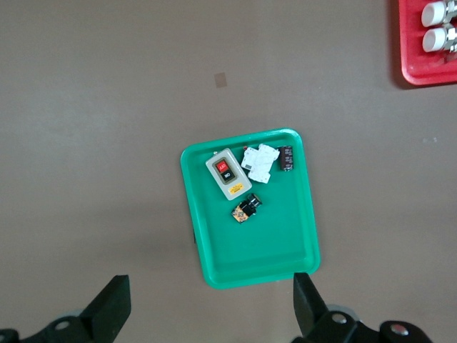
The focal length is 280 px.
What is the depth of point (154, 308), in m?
0.67
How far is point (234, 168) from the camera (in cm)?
57.1
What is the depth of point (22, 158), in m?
0.63
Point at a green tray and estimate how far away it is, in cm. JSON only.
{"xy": [273, 246], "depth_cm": 63.7}
